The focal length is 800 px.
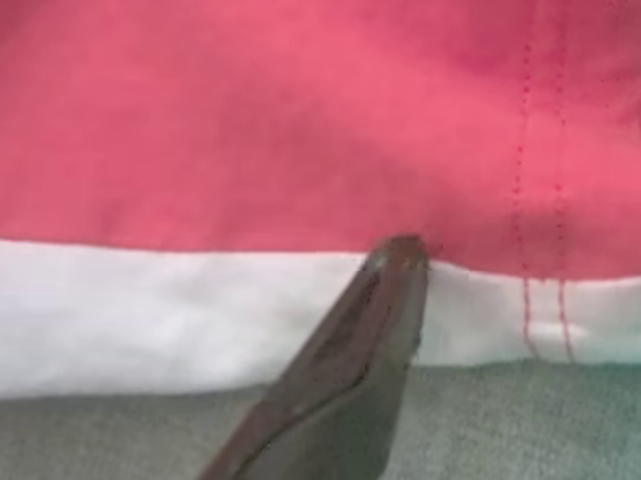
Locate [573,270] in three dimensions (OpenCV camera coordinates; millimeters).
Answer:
(32, 4, 100)

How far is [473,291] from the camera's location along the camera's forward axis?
10.7cm

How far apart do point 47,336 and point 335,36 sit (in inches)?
2.30

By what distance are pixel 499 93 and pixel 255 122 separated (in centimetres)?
3.5

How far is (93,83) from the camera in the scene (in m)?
0.140

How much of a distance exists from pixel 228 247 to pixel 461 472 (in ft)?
0.152

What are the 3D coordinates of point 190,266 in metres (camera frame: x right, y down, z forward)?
(-0.017, 0.004, 0.126)

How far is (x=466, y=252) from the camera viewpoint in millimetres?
106

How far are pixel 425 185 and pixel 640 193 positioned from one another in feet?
0.093

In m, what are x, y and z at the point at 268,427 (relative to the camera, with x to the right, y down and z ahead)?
(-0.005, 0.018, 0.085)

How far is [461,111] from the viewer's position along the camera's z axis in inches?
4.29

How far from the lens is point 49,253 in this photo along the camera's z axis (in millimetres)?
134

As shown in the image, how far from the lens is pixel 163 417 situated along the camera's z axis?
0.454ft

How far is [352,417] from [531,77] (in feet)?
0.172

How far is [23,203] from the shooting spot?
0.138 meters

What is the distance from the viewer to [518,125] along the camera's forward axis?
10.6 centimetres

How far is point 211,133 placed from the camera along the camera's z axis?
0.126 metres

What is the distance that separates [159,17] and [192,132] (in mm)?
20
